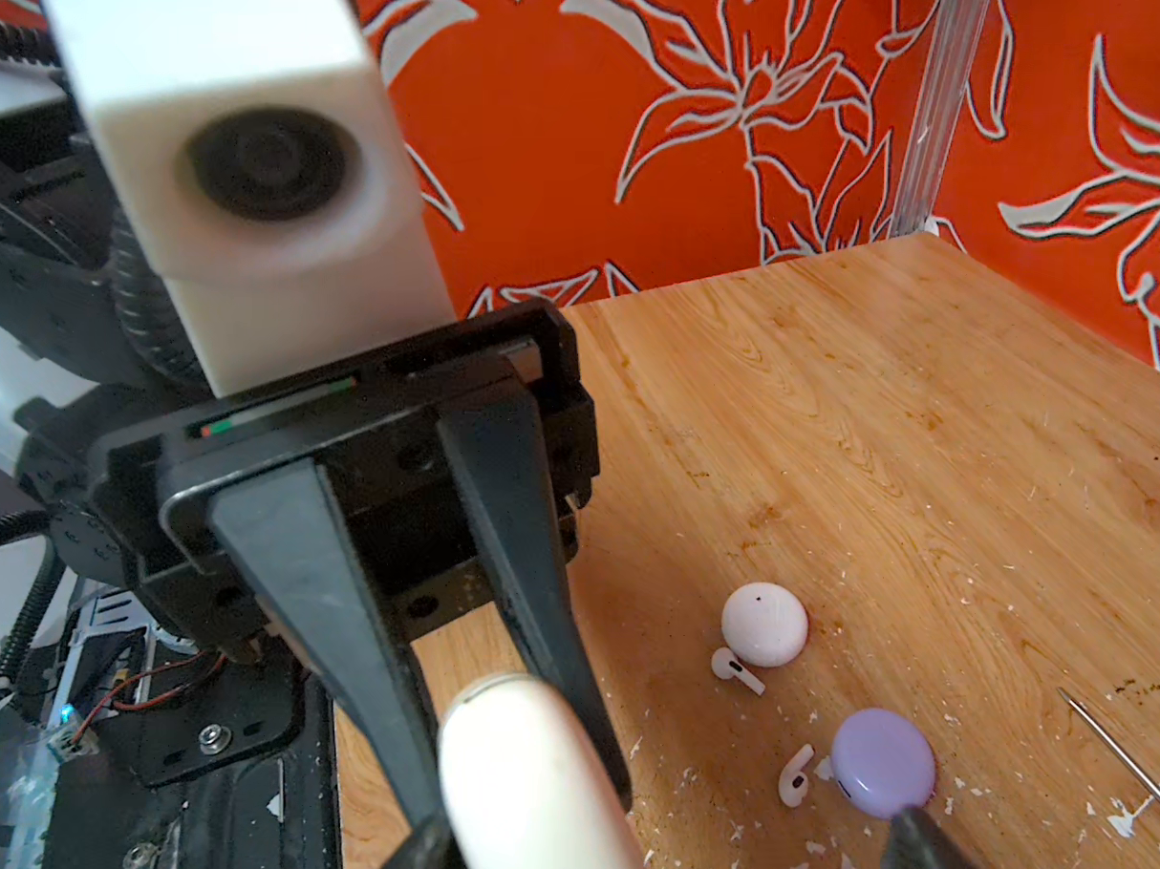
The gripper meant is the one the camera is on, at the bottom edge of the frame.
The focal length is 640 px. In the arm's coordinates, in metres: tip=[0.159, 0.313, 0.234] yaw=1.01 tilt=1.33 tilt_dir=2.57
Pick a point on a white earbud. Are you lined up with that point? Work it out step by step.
White earbud: at (725, 664)
Where the gripper would land if lowered straight down: (668, 865)
Error right in the image ≈ 0.033 m
Error up in the image ≈ 0.171 m
Image right, in the arm's axes = (cos(yaw), sin(yaw)) = (cos(1.01), sin(1.01)) = (0.532, 0.847)
Image up, in the arm's axes = (-sin(yaw), cos(yaw)) = (-0.847, 0.532)
Move = error right × image right + error up × image up = 0.033 × (0.532, 0.847) + 0.171 × (-0.847, 0.532) = (-0.127, 0.119) m
Target = tip + move = (0.159, 0.313) + (-0.127, 0.119) = (0.032, 0.432) m
Distance to move = √((-0.127)² + 0.119²) = 0.174 m
Lined up (within 0.02 m)? 0.174 ≥ 0.02, so no
